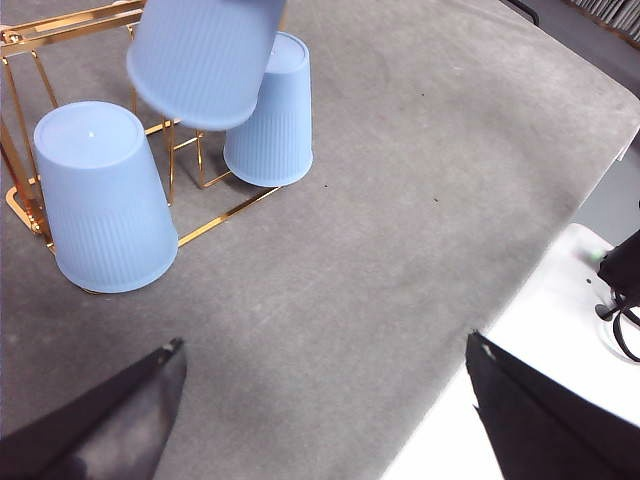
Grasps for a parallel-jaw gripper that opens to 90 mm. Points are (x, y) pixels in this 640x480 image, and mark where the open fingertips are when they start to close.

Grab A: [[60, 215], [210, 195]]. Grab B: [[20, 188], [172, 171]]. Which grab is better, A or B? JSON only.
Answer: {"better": "B", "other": "slips"}

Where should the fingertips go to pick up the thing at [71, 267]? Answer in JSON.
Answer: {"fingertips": [[17, 191], [176, 173]]}

